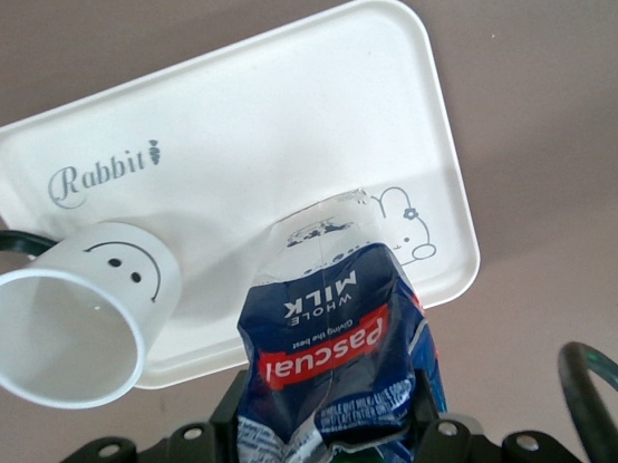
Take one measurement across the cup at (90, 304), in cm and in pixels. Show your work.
Actual size ≈ 11.1 cm
Edges: (90, 225), (90, 407)
Size in the image = 407 − 225 = 182 px
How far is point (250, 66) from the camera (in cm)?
26.9
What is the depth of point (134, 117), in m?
0.28
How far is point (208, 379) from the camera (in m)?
0.36
